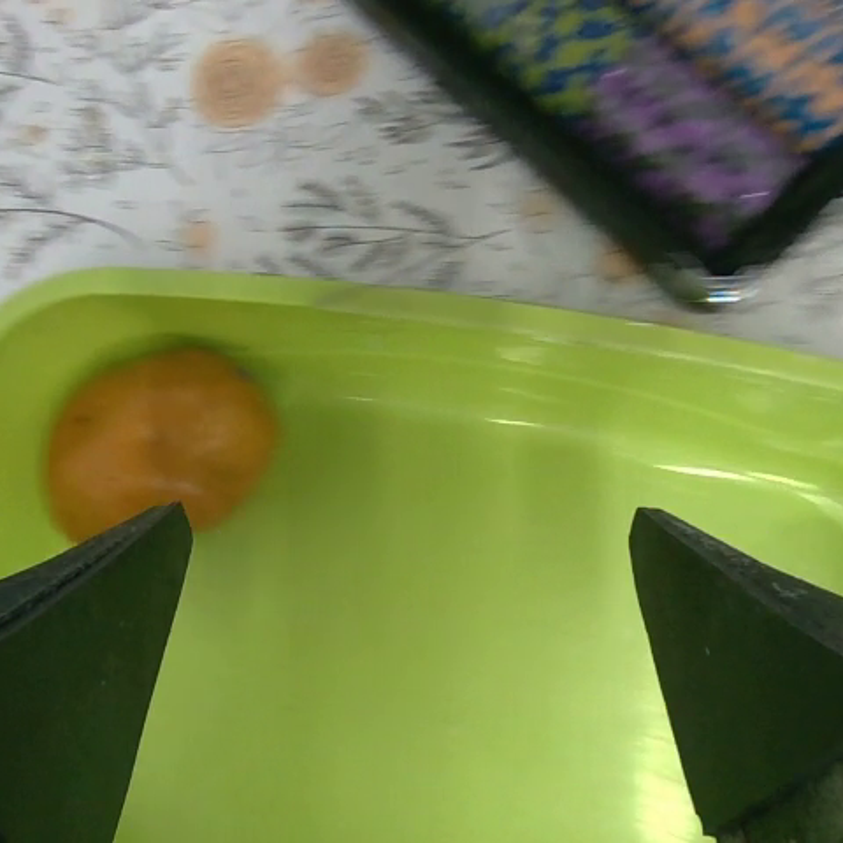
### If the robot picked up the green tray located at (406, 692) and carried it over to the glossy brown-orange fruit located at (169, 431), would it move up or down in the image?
up

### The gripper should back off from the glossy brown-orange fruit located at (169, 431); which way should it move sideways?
right

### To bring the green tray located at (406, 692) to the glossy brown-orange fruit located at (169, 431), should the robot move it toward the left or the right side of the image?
left

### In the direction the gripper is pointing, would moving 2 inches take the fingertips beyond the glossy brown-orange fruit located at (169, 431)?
no

